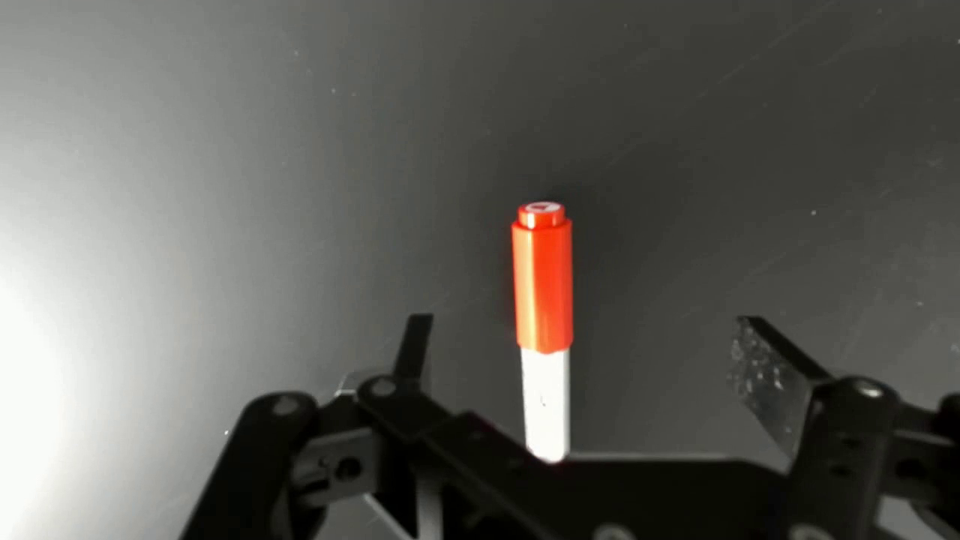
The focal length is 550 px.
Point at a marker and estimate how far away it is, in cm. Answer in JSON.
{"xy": [541, 227], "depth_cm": 17.2}
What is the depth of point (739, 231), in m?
0.194
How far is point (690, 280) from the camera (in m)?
0.200
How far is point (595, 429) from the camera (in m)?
0.221
